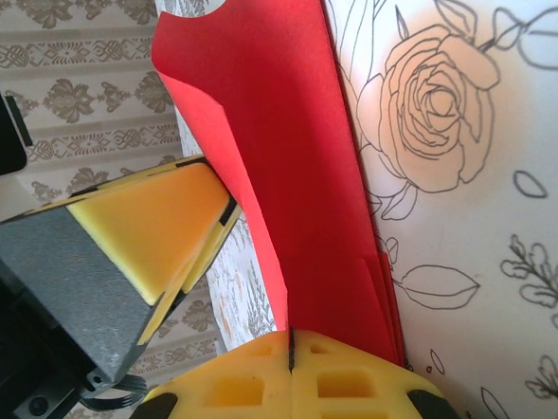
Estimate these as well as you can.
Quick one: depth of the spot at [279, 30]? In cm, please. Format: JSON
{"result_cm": 8.9}
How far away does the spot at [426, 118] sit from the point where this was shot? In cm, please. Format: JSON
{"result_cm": 5.9}
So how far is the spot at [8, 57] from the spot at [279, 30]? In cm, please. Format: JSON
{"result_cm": 64.3}
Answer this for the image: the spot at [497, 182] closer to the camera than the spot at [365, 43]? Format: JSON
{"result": true}
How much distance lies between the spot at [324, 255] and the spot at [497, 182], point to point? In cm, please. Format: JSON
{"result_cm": 4.5}
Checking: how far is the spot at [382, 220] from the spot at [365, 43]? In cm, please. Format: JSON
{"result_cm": 3.6}
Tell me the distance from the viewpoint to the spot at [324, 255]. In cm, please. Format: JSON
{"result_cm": 8.7}
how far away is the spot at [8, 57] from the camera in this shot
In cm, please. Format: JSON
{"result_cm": 55.4}
